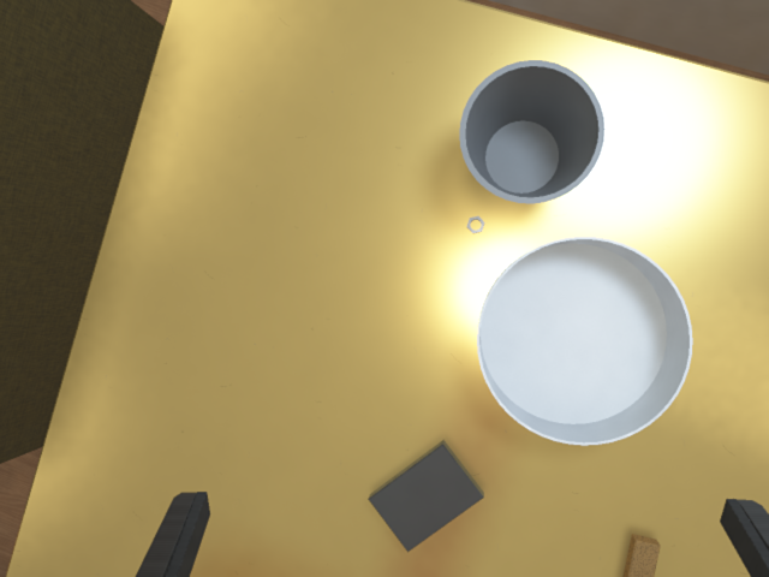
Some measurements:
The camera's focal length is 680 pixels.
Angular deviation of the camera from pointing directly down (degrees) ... 8
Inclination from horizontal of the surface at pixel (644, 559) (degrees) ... 0
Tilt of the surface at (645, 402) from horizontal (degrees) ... 88
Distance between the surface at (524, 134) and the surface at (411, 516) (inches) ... 9
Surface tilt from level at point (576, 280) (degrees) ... 0
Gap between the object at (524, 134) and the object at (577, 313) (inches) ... 1
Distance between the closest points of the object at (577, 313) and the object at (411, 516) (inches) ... 2
